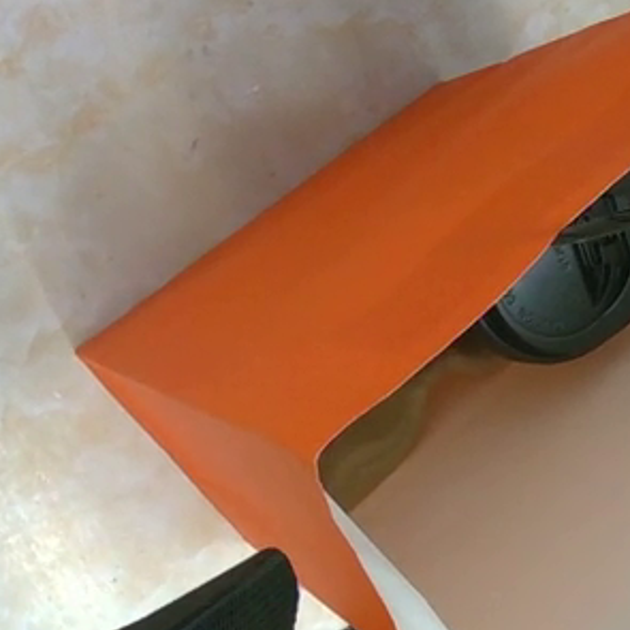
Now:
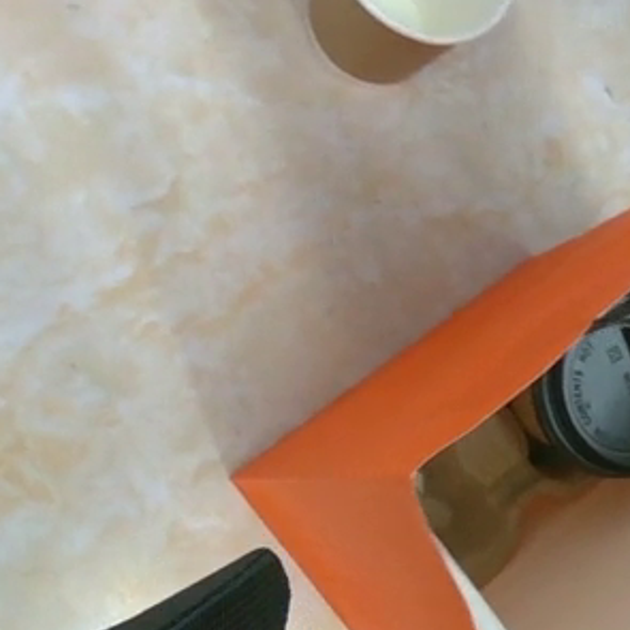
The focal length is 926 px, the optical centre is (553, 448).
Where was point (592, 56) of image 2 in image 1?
out of view
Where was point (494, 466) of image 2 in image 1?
hidden
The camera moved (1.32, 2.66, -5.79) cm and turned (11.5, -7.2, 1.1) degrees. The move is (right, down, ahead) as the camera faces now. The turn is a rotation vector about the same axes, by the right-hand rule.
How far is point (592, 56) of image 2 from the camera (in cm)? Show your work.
In image 1: out of view, so can't triangulate
Estimated depth ≈ 55.0 cm
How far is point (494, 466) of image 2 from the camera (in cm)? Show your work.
In image 1: hidden, so can't triangulate
Estimated depth ≈ 49.8 cm
